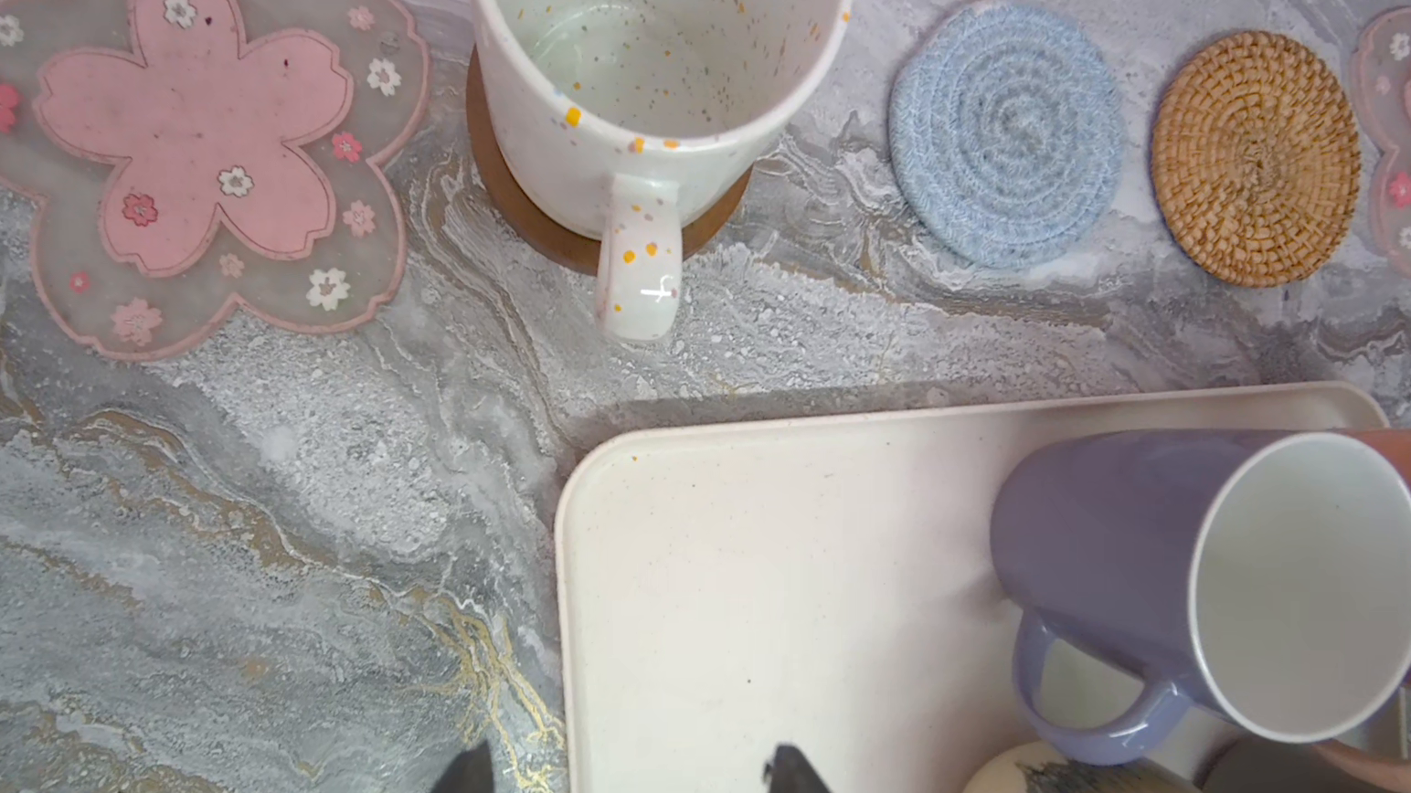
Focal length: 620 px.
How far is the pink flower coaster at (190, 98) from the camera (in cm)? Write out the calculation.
True size ≈ 14.3 cm
Edges: (34, 218), (407, 10)
Size in pixels = √((407 − 34)² + (218 − 10)²) = 427 px
Depth = focal length × true size / size in pixels = 620 × 14.3 / 427 = 20.8 cm
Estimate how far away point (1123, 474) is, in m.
0.21
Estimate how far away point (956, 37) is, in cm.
25.4
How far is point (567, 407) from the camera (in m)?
0.24
